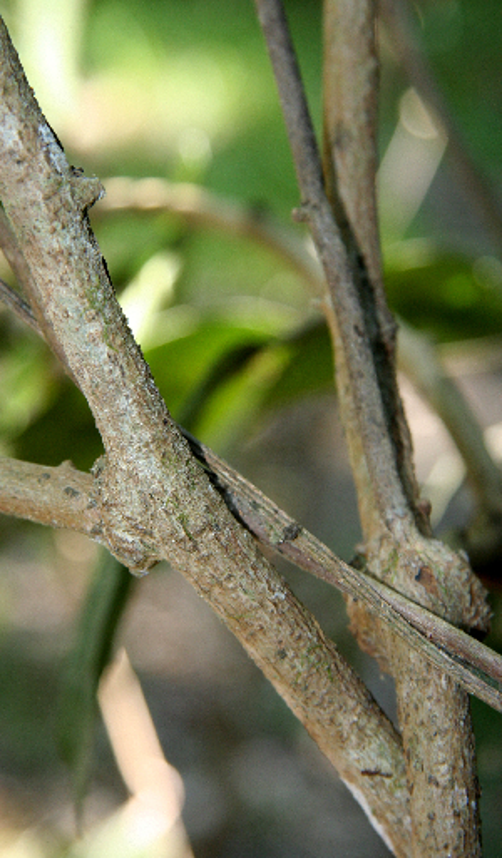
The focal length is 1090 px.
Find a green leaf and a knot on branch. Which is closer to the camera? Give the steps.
Green leaf: at (91, 666), depth ≈ 25.6 cm
Knot on branch: at (124, 520), depth ≈ 18.2 cm
Compare the depths: 18.2 < 25.6
Closer: knot on branch
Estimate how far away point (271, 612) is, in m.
0.187
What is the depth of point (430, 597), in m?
0.194
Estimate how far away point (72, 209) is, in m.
0.167
